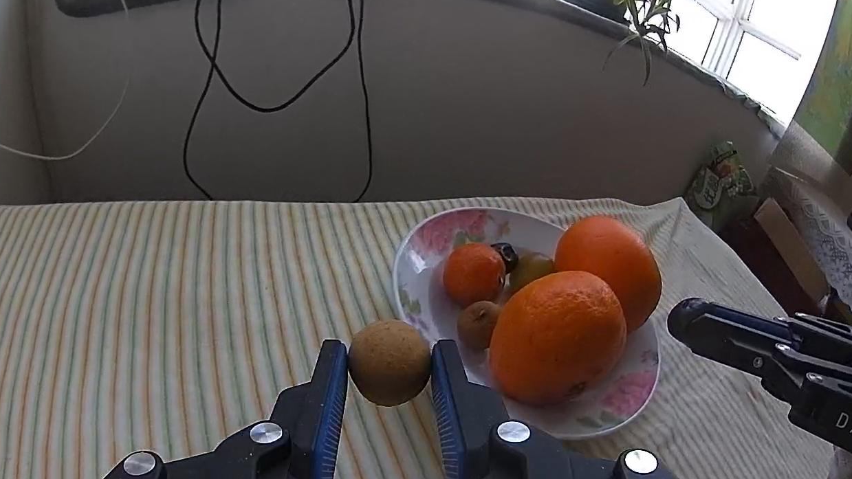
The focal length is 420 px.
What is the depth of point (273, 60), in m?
0.41
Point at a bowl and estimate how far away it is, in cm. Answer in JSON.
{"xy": [621, 396], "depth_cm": 19.8}
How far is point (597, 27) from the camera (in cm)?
48.5
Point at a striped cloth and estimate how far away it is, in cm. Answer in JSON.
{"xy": [82, 337], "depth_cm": 18.1}
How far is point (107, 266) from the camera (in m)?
0.22
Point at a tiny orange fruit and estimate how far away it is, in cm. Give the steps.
Position in the image: (475, 266)
Edge pixels: (442, 281), (505, 266)
Size in pixels = sqrt((505 - 442)^2 + (281 - 266)^2) = 65 px
Physical size: about 3.8 cm
Depth = focal length * physical size / size in pixels = 420 * 3.8 / 65 = 24.6 cm
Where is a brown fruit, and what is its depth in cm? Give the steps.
Position in the image: (388, 356)
Edge pixels: (366, 327), (413, 396)
Size in pixels = sqrt((413 - 366)^2 + (396 - 327)^2) = 83 px
Physical size: about 2.4 cm
Depth = focal length * physical size / size in pixels = 420 * 2.4 / 83 = 12.1 cm
